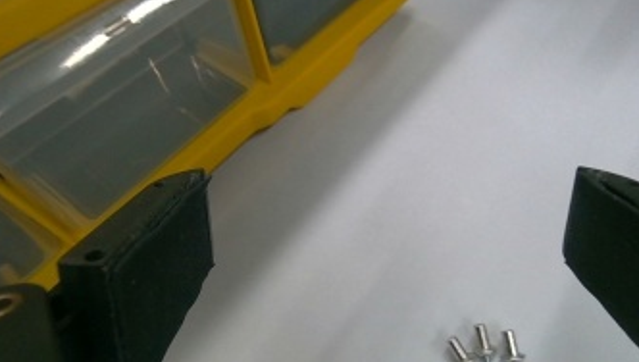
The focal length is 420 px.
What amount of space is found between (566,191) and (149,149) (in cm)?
20.1

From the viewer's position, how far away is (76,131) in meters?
0.164

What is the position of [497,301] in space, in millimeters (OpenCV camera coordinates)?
(76, 51, 176)

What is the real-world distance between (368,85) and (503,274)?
135mm

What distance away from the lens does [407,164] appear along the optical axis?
0.220m

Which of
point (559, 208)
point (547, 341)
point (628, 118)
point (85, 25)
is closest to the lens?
point (85, 25)

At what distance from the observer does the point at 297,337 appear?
0.583 feet

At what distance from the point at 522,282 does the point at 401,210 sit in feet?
0.205

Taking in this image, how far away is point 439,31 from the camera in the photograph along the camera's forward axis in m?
0.278

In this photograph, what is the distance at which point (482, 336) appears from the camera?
0.550ft

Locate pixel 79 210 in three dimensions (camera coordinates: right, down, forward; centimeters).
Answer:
(-10.0, 1.2, 18.1)

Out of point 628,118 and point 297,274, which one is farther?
point 628,118

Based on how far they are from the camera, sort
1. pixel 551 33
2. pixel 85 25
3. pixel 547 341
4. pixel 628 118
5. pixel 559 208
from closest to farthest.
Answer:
pixel 85 25 → pixel 547 341 → pixel 559 208 → pixel 628 118 → pixel 551 33

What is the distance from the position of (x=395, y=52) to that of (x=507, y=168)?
0.356ft

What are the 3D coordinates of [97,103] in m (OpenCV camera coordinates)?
(-0.086, -0.030, 0.165)

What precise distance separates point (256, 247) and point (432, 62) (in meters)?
0.159

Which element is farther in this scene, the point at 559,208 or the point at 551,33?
the point at 551,33

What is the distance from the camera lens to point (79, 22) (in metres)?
0.137

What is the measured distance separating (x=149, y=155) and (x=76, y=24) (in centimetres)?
7.1

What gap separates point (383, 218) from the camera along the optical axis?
0.669 feet

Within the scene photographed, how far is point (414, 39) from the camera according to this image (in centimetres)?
27.6

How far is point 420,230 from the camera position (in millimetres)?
198

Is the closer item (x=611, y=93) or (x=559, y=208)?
(x=559, y=208)
